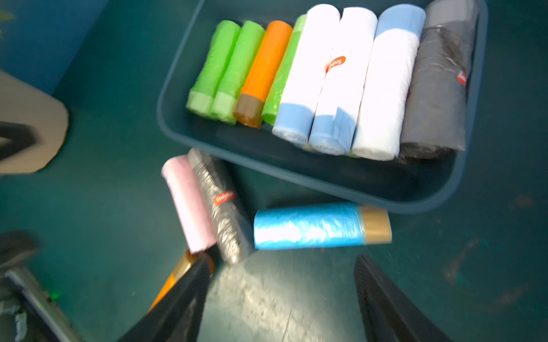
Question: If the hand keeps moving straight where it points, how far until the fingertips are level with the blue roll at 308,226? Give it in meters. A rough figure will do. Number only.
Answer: 0.10

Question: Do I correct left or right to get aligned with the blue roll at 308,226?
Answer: right

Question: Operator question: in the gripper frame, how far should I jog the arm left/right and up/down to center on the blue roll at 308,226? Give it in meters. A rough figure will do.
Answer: right 0.03, down 0.07

